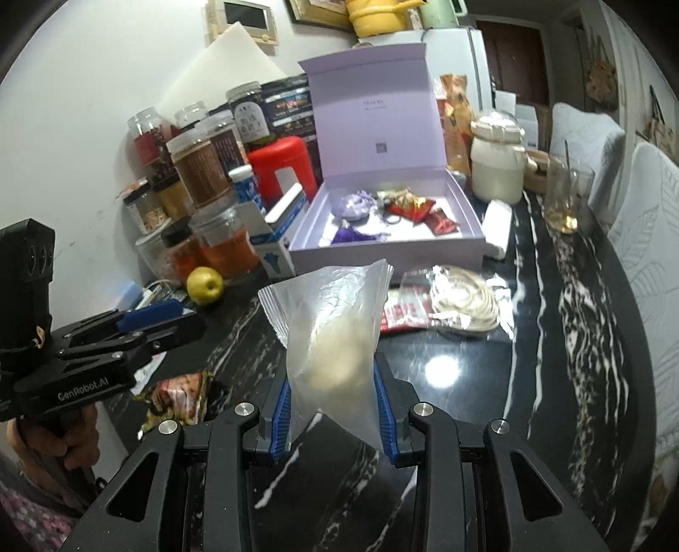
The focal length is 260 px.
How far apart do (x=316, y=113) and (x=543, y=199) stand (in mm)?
466

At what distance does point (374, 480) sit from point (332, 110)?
20.51 inches

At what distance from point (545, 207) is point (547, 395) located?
0.316 m

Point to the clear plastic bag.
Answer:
(334,322)

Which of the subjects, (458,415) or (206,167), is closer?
(458,415)

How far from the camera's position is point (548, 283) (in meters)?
0.237

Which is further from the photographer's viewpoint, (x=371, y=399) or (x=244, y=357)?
(x=244, y=357)

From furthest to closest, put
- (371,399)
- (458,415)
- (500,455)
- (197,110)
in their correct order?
(197,110)
(458,415)
(371,399)
(500,455)

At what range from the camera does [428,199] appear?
362mm

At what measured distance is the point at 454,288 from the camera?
0.245m

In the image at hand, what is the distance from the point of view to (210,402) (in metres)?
0.233

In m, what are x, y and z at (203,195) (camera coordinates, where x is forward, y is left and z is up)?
(0.295, 0.170, 0.123)

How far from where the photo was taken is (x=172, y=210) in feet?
1.253

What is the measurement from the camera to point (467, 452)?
62 mm

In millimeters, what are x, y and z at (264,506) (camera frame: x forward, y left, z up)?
(150, 56, -172)

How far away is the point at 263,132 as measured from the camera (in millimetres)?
348

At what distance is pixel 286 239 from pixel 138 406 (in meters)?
0.299

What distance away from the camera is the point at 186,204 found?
0.378 metres

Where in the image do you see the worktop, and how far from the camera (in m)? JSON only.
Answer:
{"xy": [467, 381], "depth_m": 0.193}

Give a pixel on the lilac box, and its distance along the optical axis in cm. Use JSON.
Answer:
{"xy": [390, 250], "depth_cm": 26.8}
